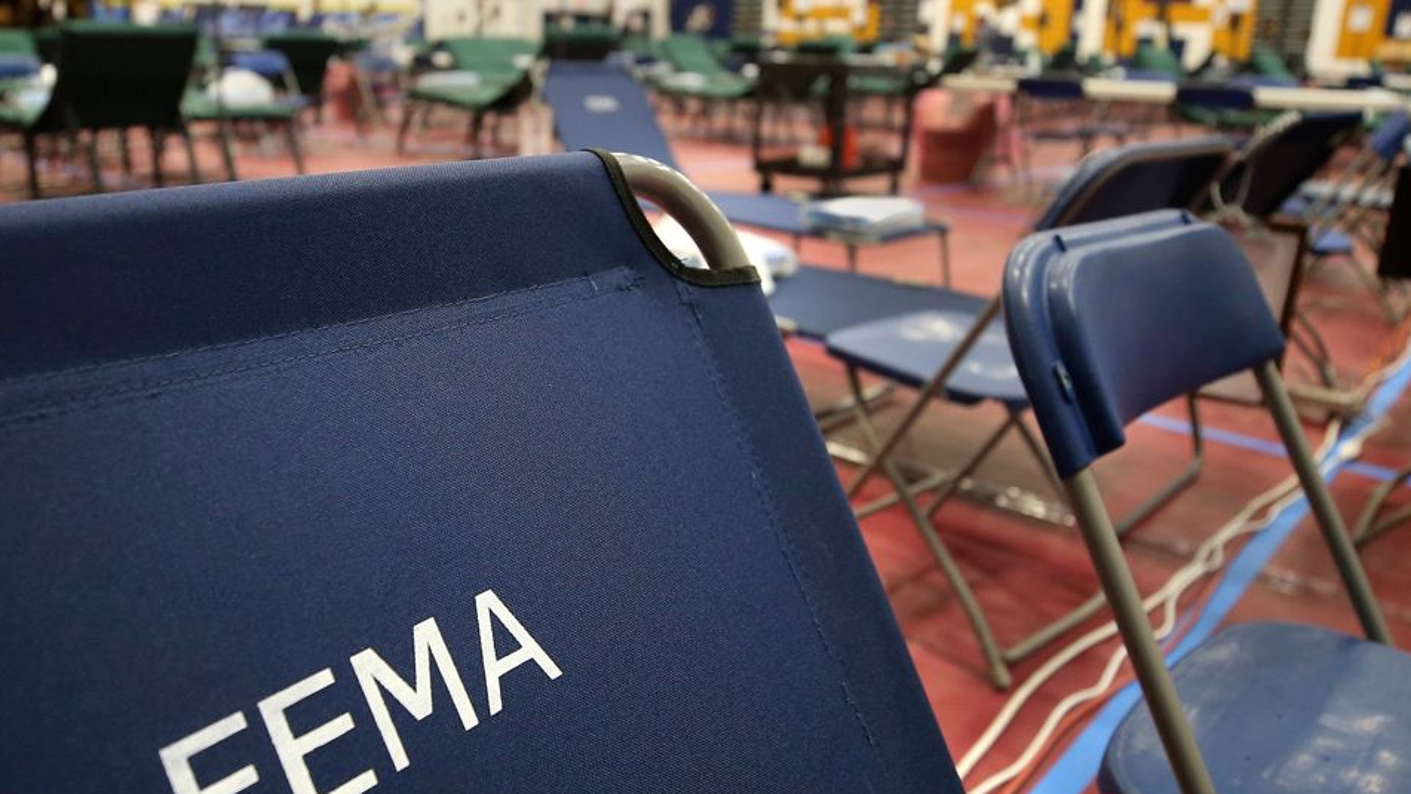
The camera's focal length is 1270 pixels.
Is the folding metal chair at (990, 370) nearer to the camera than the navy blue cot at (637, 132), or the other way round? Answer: the folding metal chair
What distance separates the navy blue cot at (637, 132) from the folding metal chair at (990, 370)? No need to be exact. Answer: 1.7 metres
